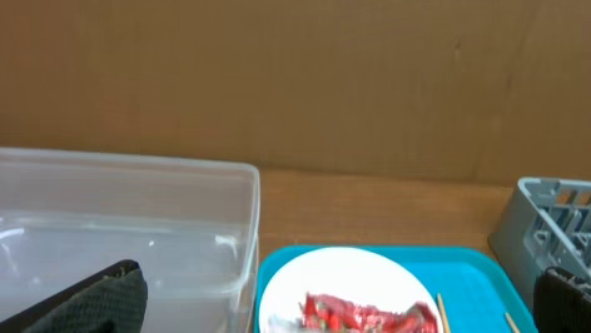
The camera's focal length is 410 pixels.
the plate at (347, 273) distance from fingertips: 0.402 m
